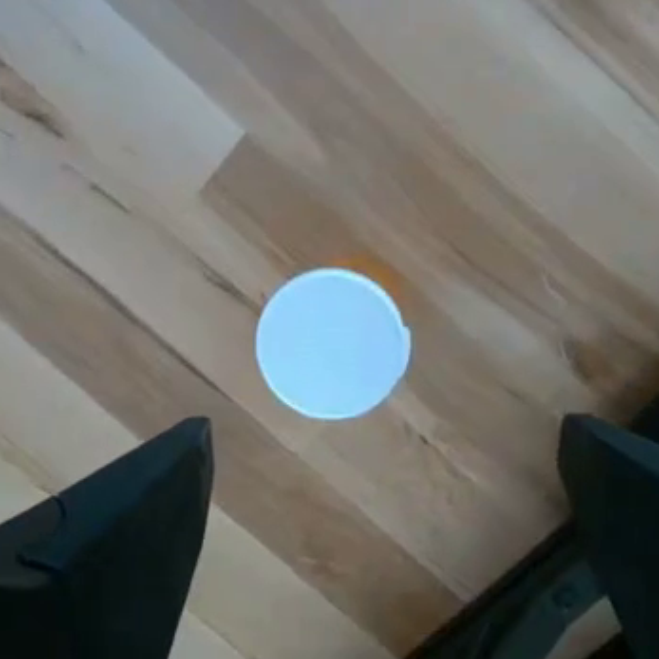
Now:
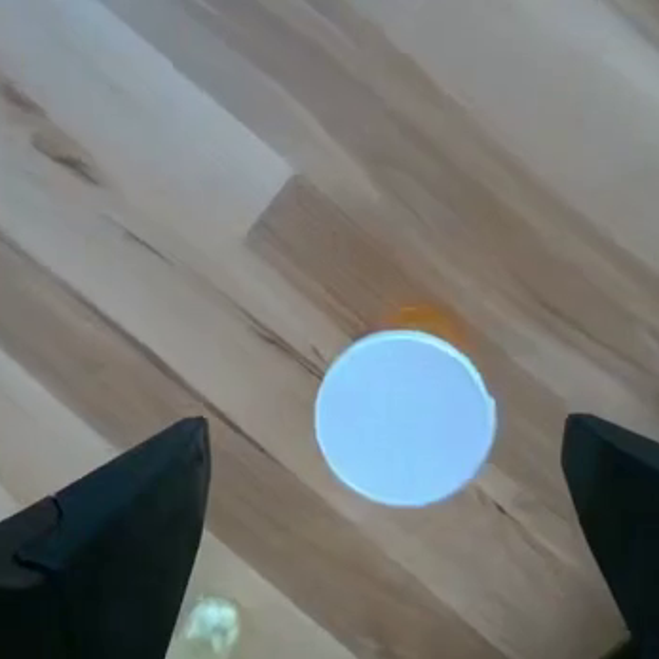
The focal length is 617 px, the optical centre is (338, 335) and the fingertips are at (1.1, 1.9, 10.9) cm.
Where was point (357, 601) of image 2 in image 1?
[299, 524]
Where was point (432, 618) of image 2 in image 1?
[366, 539]
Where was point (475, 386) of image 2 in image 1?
[392, 317]
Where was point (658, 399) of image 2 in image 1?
[556, 341]
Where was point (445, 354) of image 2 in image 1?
[366, 288]
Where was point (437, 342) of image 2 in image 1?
[359, 278]
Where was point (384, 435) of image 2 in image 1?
[316, 359]
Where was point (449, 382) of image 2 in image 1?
[370, 315]
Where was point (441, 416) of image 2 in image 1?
[363, 343]
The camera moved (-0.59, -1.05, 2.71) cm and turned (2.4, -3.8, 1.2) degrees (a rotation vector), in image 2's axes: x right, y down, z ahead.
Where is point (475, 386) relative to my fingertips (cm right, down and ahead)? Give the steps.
Same point in image 1: (392, 317)
Lens distortion: small
With the camera's turn undone = (392, 317) rotated by (-2.4, 3.8, -1.2) degrees = (433, 341)
Disparity in y = 341 - 386 = -45 px
Pixels from centre = 341 - 335 = 6 px
Depth = (focal length * move down - pixels from centre * move ahead) / disparity = (617 * (-1.05) - 6 * 2.71) / (-45) = (-647.85 - 16.26) / (-45) = -664.11 / (-45) = 14.8 cm
Right of the camera = (x - centre x) * depth / focal length = (475 - 338) * 14.8 / 617 = 3.3 cm
Down from the camera = (y - centre y) * depth / focal length = (386 - 335) * 14.8 / 617 = 1.2 cm
From the fingertips = (right, down, depth) - fingertips = (3.3, 1.2, 14.8) - (1.1, 1.9, 10.9) = (2.2, -0.7, 3.9) cm
Between the fingers? no
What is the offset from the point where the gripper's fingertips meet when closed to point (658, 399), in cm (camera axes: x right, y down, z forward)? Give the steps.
Same point in image 1: (556, 341)
Lens distortion: small
With the camera's turn undone = (556, 341) rotated by (-2.4, 3.8, -1.2) degrees = (604, 362)
Disparity in x = 604 - 658 = -54 px
Pixels from centre = 604 - 338 = 266 px
Depth = (focal length * move right - pixels from centre * move ahead) / disparity = (617 * (-0.59) - 266 * 2.71) / (-54) = (-364.03 - 720.86) / (-54) = -1084.89 / (-54) = 20.1 cm
Right of the camera = (x - centre x) * depth / focal length = (658 - 338) * 20.1 / 617 = 10.4 cm
Down from the camera = (y - centre y) * depth / focal length = (399 - 335) * 20.1 / 617 = 2.1 cm
From the fingertips = (right, down, depth) - fingertips = (10.4, 2.1, 20.1) - (1.1, 1.9, 10.9) = (9.3, 0.2, 9.2) cm
Between the fingers? no
